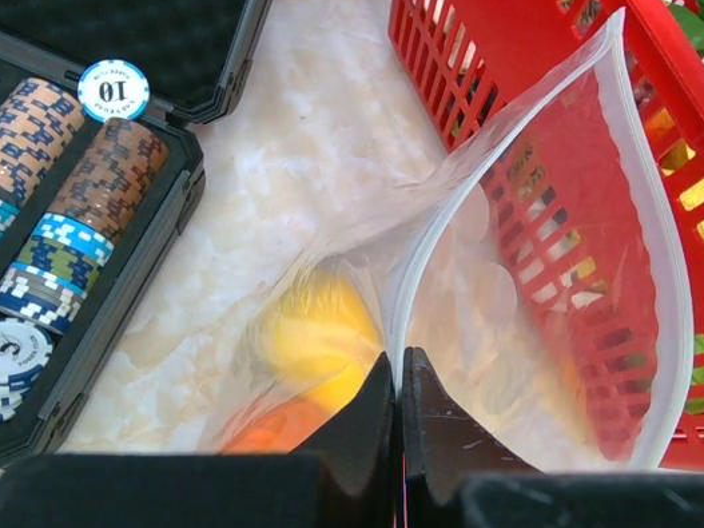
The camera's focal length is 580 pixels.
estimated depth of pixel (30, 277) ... 30.0 cm.
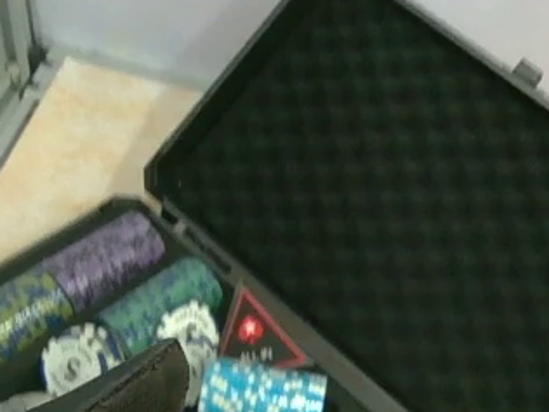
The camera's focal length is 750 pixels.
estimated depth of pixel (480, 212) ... 46.9 cm.
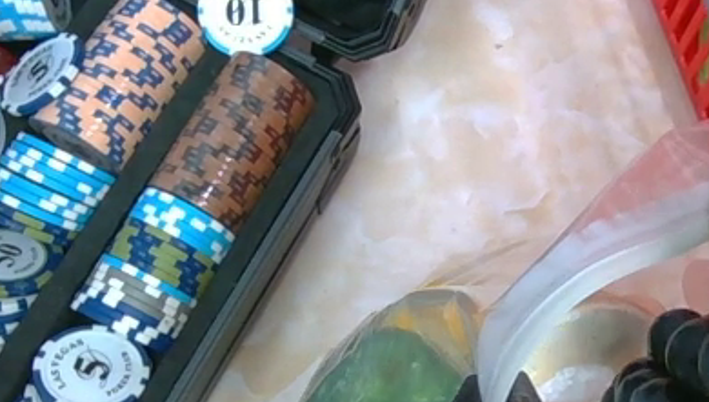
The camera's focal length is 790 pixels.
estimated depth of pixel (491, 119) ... 40.7 cm.
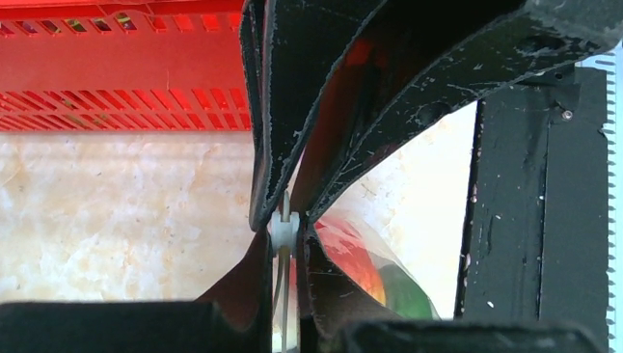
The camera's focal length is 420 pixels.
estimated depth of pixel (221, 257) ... 38.4 cm.
